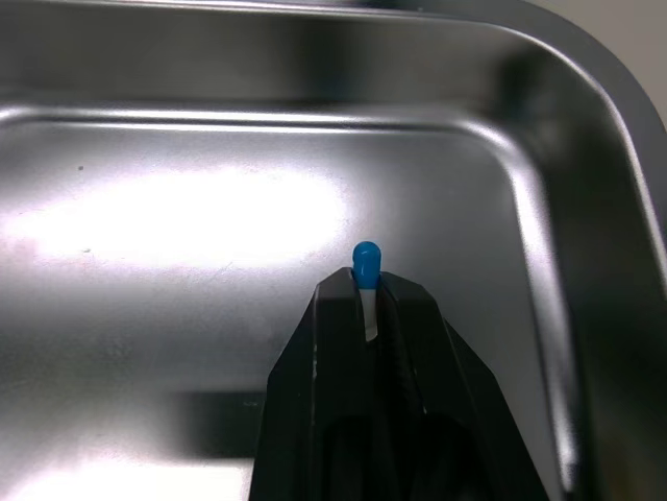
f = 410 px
i need the depth for the blue-white capsule located at (366, 258)
A rough figure will do. 96 millimetres
Find the distance between the surface at (179, 204) and the camera. A rough figure will do. 109 millimetres
Let me know the depth of the surface at (489, 38). A rough figure will do. 106 millimetres
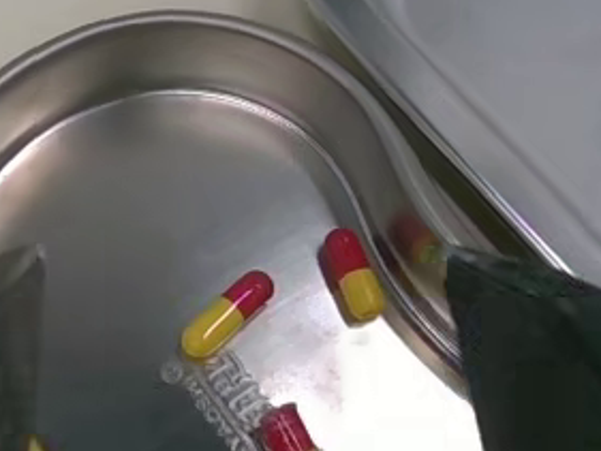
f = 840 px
i need the depth for the surface at (176, 88)
A rough figure will do. 205 millimetres
Find the distance between the surface at (490, 293) and the camera. A rough figure will do. 94 millimetres
Let me know the depth of the surface at (18, 133). A rough figure will do. 192 millimetres
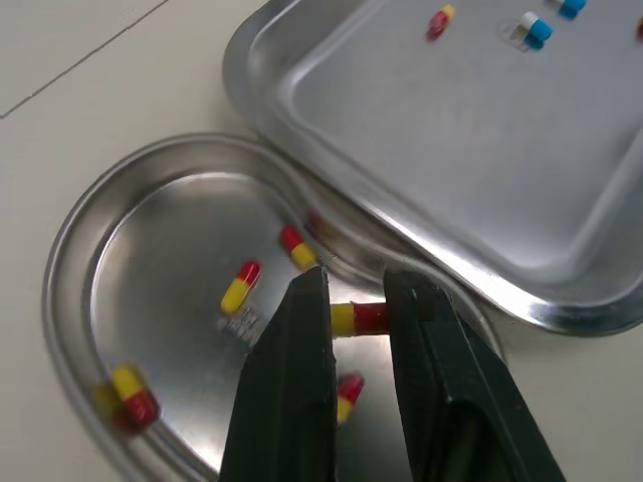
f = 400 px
i need the depth for the red-yellow capsule located at (359, 317)
A rough figure will do. 92 millimetres
Find the distance between the surface at (596, 212) and the camera. A rough figure will do. 181 millimetres
Let me know the depth of the surface at (201, 364). A rough figure will do. 163 millimetres
